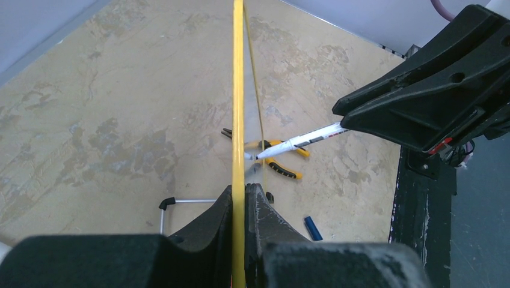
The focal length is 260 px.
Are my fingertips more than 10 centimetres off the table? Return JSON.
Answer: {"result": true}
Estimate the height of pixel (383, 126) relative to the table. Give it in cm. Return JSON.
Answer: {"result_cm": 26.1}
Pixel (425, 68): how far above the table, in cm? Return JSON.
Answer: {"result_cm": 29.4}
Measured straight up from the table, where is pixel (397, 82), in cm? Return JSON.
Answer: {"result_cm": 28.3}
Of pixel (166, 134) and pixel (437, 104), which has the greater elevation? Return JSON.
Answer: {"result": "pixel (437, 104)"}
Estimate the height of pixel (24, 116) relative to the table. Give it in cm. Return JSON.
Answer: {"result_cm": 0.0}
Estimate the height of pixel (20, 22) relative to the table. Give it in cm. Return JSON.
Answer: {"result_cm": 3.2}
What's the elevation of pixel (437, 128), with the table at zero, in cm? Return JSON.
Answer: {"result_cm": 26.8}
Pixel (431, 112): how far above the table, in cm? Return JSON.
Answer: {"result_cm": 27.6}
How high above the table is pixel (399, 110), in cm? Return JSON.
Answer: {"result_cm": 27.5}
